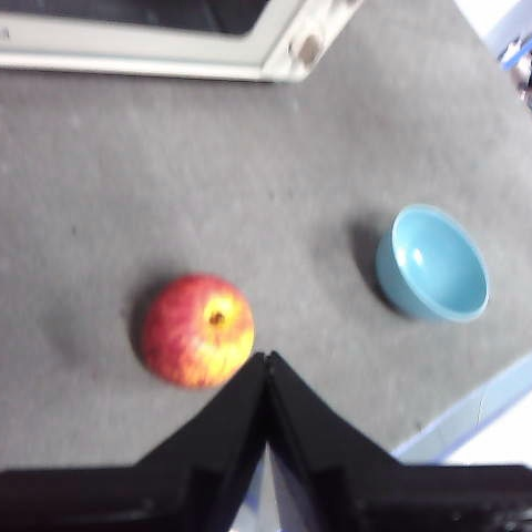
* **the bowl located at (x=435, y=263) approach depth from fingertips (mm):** 394
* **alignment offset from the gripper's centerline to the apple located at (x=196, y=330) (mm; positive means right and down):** [-48, 89]
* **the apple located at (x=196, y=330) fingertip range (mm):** 223
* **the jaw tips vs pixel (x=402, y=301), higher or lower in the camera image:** lower
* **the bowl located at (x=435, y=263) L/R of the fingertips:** right
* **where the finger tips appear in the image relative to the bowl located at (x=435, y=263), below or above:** below
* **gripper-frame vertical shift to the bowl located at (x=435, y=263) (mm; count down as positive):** 112
